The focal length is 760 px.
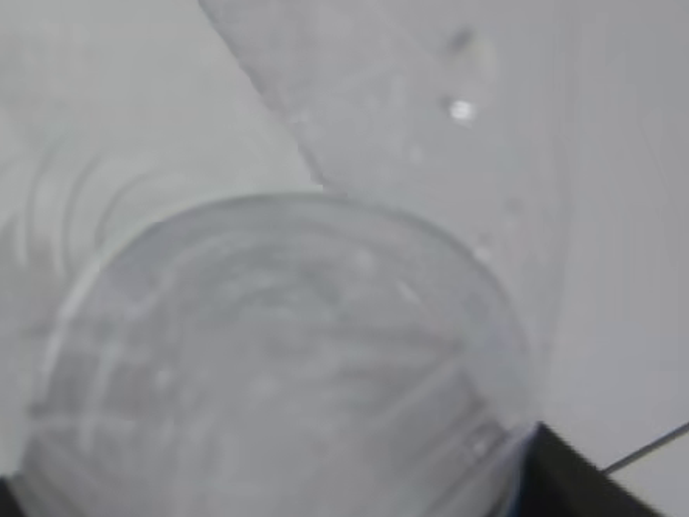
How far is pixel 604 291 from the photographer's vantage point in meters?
0.375

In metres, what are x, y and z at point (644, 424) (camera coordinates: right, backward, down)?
(0.143, -0.373, 0.079)

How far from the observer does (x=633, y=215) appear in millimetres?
366

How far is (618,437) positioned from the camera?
379 mm

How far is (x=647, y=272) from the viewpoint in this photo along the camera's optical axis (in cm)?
36.6

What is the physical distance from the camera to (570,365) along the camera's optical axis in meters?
0.382

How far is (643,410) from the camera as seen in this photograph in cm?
37.3

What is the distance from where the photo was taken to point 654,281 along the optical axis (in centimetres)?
36.6

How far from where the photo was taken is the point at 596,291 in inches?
14.80

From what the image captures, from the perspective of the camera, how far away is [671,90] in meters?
0.354
